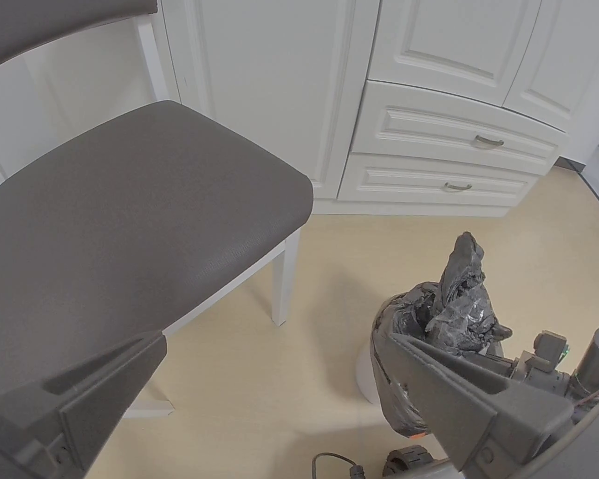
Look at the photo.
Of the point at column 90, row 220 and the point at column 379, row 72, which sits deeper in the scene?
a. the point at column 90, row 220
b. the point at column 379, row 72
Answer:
b. the point at column 379, row 72
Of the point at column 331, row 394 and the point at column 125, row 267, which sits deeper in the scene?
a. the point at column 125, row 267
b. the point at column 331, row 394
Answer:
b. the point at column 331, row 394
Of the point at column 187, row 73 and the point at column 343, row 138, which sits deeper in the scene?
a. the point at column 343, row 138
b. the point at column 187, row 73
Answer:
a. the point at column 343, row 138
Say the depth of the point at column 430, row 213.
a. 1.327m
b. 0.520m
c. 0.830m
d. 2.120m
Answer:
c. 0.830m
